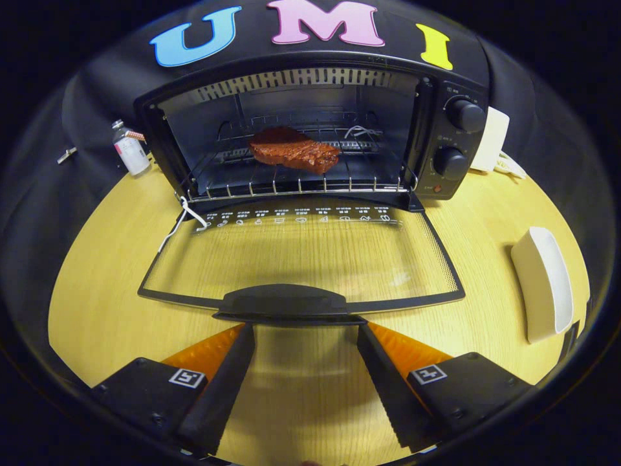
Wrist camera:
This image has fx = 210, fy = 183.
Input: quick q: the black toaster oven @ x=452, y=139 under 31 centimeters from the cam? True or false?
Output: true
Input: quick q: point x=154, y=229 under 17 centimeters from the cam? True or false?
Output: false
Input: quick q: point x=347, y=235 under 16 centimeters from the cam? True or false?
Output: false
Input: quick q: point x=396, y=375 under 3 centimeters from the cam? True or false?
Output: false
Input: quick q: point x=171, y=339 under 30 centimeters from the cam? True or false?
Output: true
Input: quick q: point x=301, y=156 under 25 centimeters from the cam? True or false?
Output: true
